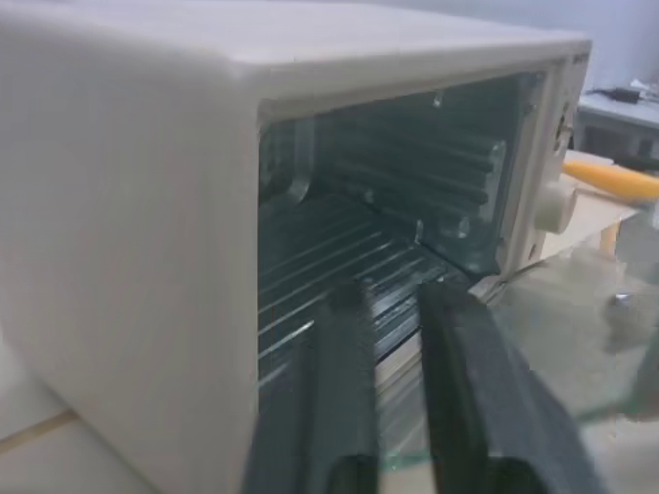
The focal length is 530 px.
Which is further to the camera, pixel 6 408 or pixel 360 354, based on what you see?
pixel 6 408

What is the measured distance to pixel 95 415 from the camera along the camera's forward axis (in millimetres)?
242

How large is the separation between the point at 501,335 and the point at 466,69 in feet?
0.45

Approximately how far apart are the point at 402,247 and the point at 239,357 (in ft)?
0.76

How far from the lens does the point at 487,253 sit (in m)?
0.33

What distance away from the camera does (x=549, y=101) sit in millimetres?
278

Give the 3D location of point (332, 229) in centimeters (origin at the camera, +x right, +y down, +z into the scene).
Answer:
(0.2, -1.2, 37.5)

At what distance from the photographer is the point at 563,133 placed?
0.31 meters

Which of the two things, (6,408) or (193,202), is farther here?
(6,408)

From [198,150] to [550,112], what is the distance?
0.727ft

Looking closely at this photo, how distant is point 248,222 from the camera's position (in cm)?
13.4

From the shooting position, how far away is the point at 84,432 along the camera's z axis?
25.0 cm

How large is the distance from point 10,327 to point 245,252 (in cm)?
20.8

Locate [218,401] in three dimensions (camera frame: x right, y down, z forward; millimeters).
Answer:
(-32, 45, 156)

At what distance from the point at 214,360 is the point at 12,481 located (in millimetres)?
144

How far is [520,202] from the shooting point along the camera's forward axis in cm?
30.8

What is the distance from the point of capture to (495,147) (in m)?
0.31

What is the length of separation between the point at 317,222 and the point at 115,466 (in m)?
0.21

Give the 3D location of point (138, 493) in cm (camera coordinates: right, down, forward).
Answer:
(-8.0, 10.4, 22.2)

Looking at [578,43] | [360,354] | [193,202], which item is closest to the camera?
[360,354]

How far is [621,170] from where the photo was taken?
24.58 inches

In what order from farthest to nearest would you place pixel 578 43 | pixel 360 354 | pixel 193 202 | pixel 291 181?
pixel 291 181
pixel 578 43
pixel 193 202
pixel 360 354

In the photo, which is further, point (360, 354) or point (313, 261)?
point (313, 261)
